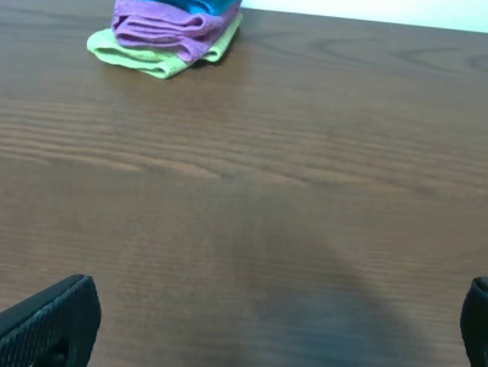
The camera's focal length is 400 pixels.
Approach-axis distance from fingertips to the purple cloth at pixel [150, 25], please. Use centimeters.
Something like 35.7cm.
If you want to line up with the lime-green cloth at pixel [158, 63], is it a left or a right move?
Left, as far as I can tell.
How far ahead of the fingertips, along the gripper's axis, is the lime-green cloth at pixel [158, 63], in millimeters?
About 350mm.
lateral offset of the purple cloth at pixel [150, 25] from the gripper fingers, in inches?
That's 5.2in left.
